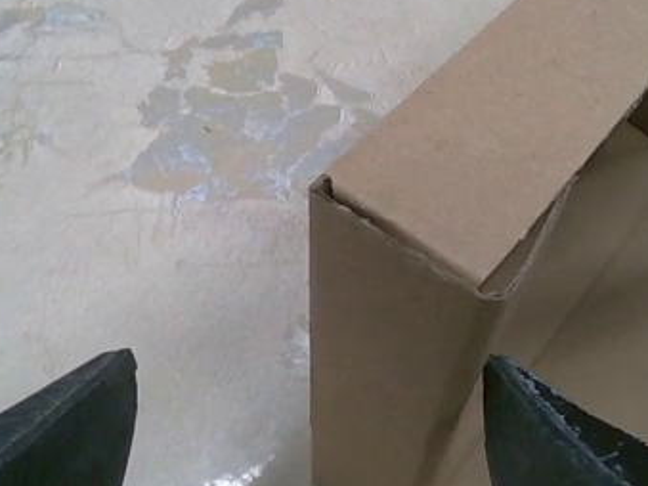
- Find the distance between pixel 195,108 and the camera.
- Somewhere near 27.6 centimetres.
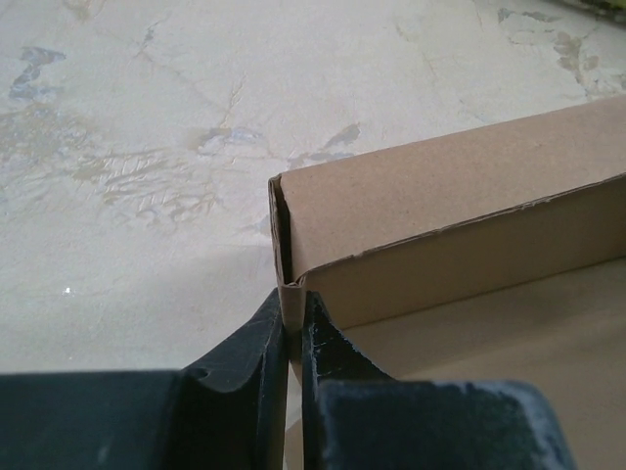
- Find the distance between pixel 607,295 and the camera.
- Somewhere near 22.5 centimetres.
